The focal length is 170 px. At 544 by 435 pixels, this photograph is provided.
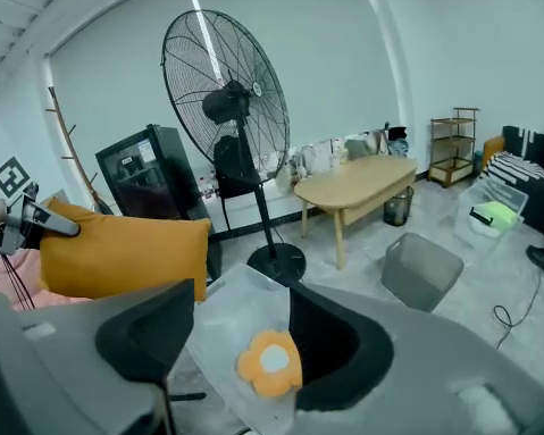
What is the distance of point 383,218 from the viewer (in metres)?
1.333

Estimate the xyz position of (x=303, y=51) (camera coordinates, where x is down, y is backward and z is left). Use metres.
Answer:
(-1.335, -1.048, -0.324)

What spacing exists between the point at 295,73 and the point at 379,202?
1.164 meters

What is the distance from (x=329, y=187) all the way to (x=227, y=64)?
0.843 meters

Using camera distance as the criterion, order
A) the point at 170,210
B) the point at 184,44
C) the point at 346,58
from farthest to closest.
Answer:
1. the point at 346,58
2. the point at 170,210
3. the point at 184,44

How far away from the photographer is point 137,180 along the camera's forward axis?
665mm

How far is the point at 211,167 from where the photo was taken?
4.336 ft

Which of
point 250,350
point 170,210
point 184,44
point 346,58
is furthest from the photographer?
point 346,58

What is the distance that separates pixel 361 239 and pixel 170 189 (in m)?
1.272

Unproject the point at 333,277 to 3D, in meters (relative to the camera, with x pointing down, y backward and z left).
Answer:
(0.357, -1.001, -0.367)

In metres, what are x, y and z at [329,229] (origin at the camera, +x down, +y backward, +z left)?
(0.103, -1.379, -0.465)

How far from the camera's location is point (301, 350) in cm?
8.6

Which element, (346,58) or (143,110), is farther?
(346,58)

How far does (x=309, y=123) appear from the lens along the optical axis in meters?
1.337

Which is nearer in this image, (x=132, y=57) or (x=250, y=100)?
(x=250, y=100)

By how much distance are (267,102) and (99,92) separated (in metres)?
1.585

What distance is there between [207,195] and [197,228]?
44.15 inches

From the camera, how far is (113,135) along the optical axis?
39.60 inches

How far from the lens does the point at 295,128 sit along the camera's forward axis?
1.341 m

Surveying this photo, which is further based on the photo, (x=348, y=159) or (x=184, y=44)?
(x=348, y=159)

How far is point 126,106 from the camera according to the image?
932 millimetres

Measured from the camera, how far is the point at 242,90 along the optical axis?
1.874ft

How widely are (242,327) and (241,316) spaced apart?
57 mm
